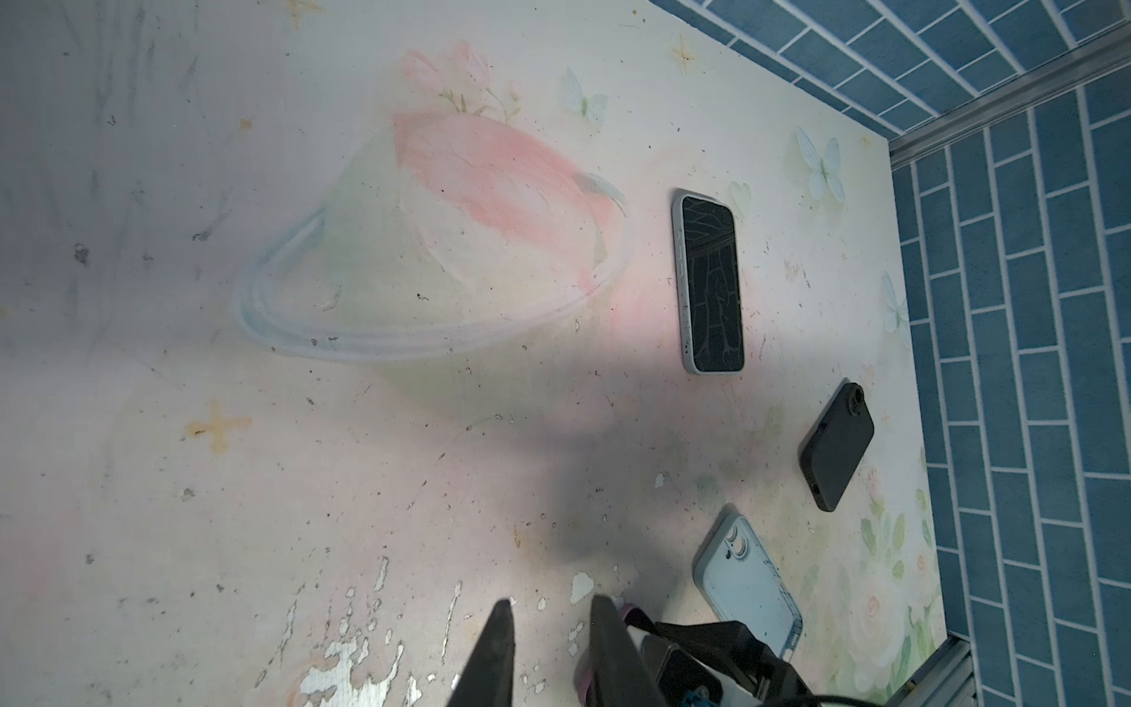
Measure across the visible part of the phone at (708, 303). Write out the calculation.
Physical span ≈ 15.6 cm
Endpoints: (701, 195), (714, 374)
Span in the image = √((714 − 701)² + (374 − 195)²) = 179 px
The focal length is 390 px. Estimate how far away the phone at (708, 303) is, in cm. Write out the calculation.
Depth = focal length × physical span ÷ span in the image = 390 × 15.6 ÷ 179 = 34.0 cm
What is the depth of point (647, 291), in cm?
33.4
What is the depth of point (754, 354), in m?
0.40
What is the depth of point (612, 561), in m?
0.29
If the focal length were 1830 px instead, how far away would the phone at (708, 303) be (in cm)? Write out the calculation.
Depth = focal length × physical span ÷ span in the image = 1830 × 15.6 ÷ 179 = 159.5 cm
